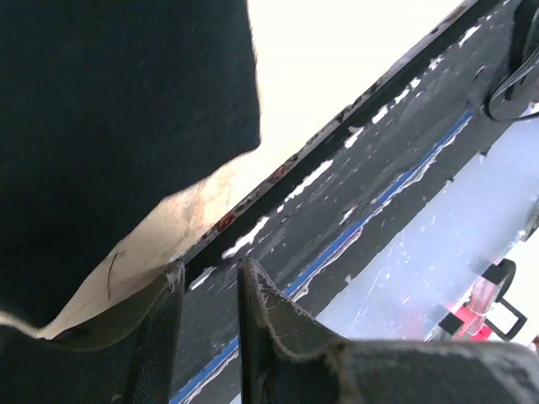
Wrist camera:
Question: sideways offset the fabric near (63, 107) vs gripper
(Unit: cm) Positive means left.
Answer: +3.4

